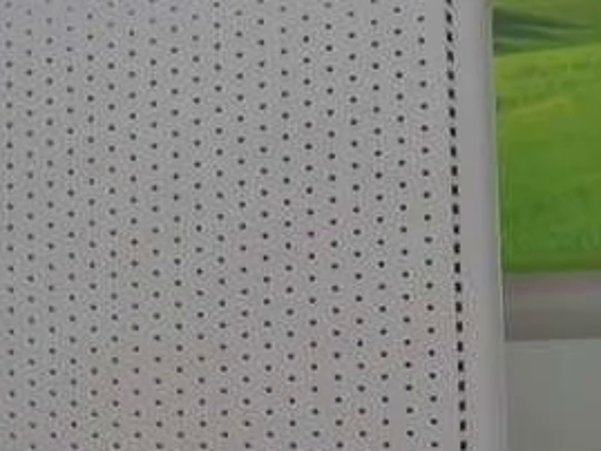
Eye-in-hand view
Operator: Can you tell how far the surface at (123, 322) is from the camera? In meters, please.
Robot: 0.661m.
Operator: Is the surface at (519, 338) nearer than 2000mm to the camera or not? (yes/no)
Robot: Yes.
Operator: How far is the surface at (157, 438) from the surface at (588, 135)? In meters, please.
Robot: 0.689m.
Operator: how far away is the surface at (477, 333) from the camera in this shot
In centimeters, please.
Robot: 60.6cm.
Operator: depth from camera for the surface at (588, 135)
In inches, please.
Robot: 42.5in.
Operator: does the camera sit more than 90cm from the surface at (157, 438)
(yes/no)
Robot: No.
